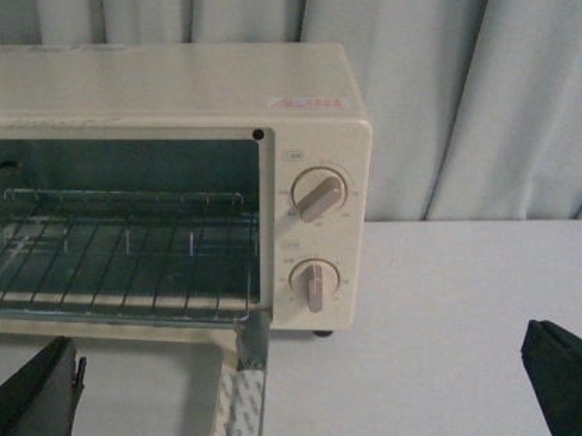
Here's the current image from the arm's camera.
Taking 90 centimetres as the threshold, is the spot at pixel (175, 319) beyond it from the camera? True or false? false
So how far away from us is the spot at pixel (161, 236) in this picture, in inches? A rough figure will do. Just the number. 20
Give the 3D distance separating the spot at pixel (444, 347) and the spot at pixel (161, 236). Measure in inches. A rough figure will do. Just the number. 11
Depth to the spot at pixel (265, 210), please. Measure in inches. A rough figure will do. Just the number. 15
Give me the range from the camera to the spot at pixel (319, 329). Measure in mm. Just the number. 436
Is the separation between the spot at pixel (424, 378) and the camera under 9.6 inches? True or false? false
